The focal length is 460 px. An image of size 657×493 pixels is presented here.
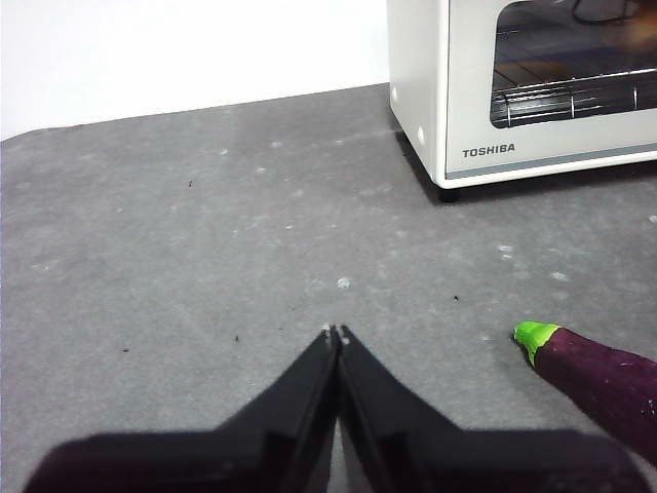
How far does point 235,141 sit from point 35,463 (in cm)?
43.4

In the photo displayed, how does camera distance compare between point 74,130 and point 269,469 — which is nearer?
point 269,469

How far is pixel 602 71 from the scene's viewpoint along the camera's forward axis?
1.121ft

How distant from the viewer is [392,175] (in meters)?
0.471

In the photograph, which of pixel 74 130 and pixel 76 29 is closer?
pixel 76 29

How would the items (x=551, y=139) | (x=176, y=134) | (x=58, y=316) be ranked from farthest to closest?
(x=176, y=134), (x=551, y=139), (x=58, y=316)

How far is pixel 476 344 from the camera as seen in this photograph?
27.8 centimetres

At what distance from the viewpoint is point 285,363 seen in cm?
28.2

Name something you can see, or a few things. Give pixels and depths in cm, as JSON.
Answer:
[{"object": "oven", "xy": [482, 91], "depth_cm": 34.2}, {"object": "table", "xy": [206, 256], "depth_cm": 38.7}, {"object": "dark purple vegetable", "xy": [606, 381], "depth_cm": 21.6}]

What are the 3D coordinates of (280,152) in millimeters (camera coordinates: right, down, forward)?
(-66, -112, 552)

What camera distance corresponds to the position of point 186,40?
0.673m

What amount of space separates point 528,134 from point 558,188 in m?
0.075

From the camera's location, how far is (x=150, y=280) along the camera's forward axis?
0.366 m

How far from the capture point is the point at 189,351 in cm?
29.8

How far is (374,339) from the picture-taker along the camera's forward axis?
29.0 cm

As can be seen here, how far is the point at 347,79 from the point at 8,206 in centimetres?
48.7

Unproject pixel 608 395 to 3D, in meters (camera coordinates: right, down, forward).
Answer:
(0.125, 0.068, 0.215)

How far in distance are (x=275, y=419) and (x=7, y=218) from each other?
52.6 cm
